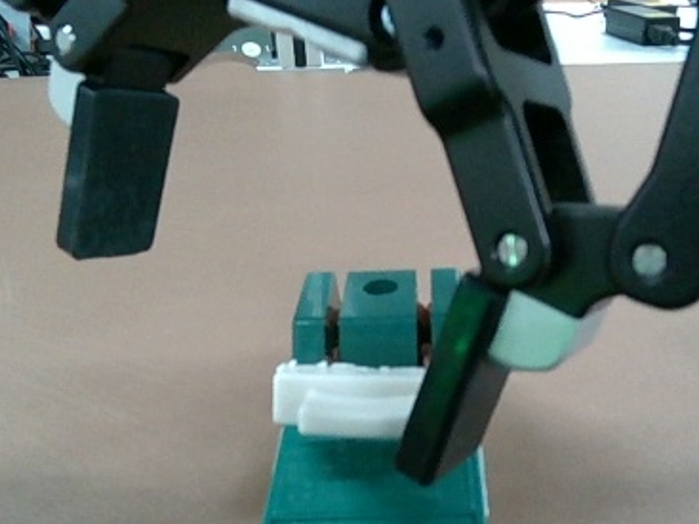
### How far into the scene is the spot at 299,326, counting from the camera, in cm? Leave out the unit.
17.2

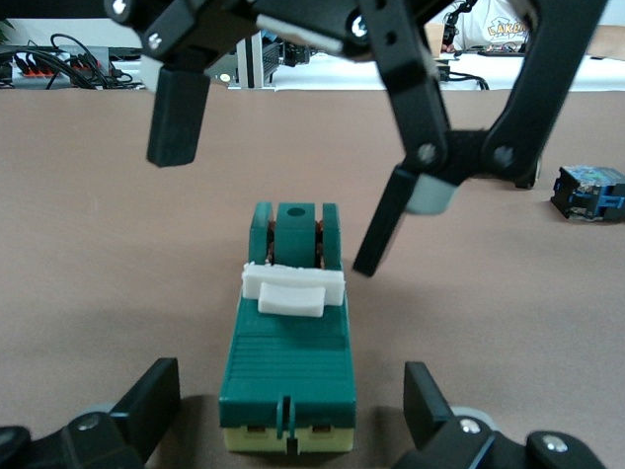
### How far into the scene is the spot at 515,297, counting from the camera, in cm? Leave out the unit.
20.5

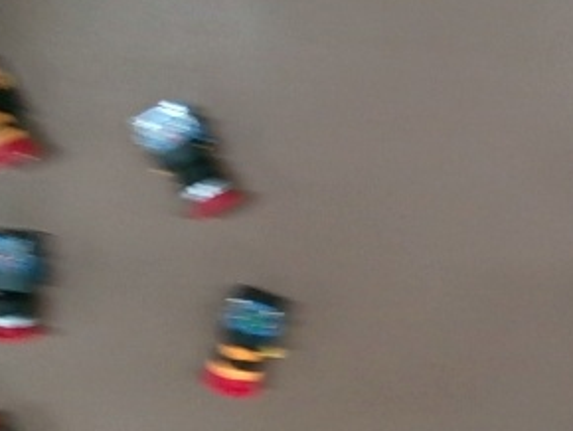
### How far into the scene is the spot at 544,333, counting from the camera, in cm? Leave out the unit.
54.9

